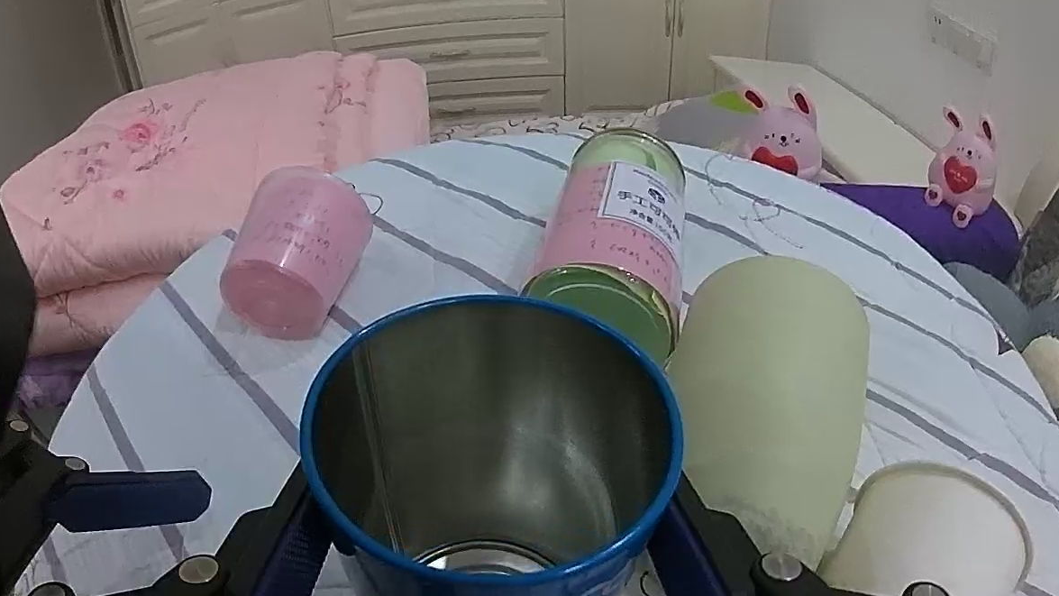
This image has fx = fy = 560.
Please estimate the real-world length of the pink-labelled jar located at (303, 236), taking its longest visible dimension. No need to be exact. My estimate is 9 centimetres.
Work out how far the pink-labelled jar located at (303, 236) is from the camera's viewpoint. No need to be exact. 25 centimetres.
